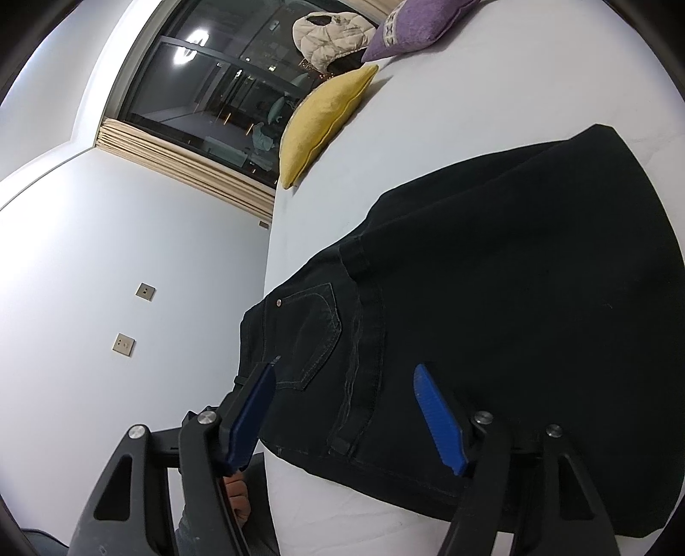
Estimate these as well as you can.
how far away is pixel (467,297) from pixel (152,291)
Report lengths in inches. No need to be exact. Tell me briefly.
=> The straight-line distance between pixel (152,291) and pixel (467,297) is 63 in.
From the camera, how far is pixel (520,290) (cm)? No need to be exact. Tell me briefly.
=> From where the picture was taken, pixel (520,290) is about 11 cm away.
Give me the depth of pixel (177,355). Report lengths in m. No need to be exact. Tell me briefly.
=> Pixel (177,355) has a depth from the camera of 1.17 m.
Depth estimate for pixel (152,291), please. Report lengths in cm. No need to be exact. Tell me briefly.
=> The camera sees pixel (152,291) at a depth of 125 cm.
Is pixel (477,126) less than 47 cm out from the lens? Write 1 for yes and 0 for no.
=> 1
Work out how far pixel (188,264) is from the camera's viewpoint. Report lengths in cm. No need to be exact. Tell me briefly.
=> The camera sees pixel (188,264) at a depth of 153 cm.
